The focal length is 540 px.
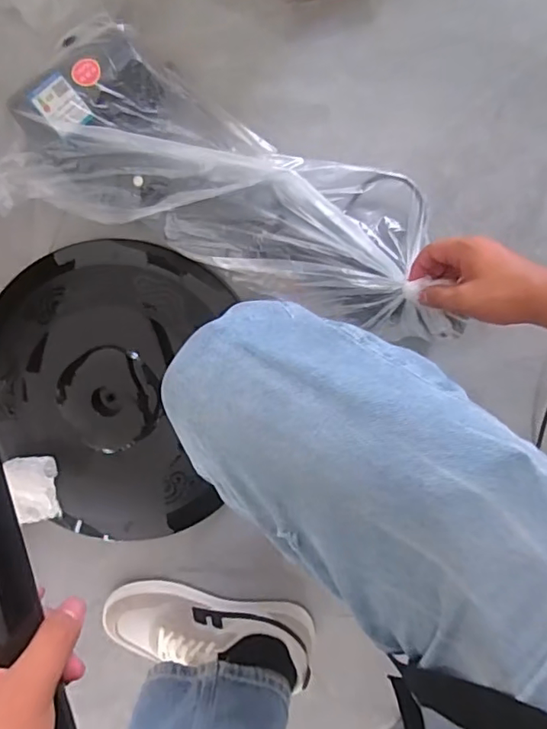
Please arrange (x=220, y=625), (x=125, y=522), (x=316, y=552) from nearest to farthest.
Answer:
(x=316, y=552)
(x=220, y=625)
(x=125, y=522)

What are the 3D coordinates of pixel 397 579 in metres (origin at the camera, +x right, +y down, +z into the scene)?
(0.086, 0.149, 0.396)

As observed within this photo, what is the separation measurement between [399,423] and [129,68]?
458mm

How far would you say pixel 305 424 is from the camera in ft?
1.306

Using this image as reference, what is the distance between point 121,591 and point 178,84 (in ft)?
2.142

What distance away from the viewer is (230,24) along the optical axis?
61.1 cm

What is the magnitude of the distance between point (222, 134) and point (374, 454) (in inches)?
16.30

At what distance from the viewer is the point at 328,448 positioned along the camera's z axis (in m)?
0.390

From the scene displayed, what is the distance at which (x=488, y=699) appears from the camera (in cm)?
38.6

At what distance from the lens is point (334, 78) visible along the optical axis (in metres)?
0.626

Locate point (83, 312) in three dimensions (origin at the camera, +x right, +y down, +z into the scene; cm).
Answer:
(-23.7, -6.5, 65.2)

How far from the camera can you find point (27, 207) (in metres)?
0.657

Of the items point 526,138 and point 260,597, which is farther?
point 260,597

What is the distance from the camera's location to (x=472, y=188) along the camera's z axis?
65.4 cm

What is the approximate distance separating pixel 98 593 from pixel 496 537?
22.50 inches

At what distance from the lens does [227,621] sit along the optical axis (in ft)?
2.283

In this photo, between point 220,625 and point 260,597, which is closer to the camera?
point 220,625

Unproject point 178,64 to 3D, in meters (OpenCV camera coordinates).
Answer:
(-0.114, -0.362, 0.612)

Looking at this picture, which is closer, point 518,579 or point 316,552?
point 518,579

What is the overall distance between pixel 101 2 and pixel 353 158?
0.338 meters

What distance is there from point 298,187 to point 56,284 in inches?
12.84

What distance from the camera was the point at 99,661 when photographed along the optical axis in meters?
0.768

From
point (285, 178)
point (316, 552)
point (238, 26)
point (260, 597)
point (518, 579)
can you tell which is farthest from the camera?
point (260, 597)
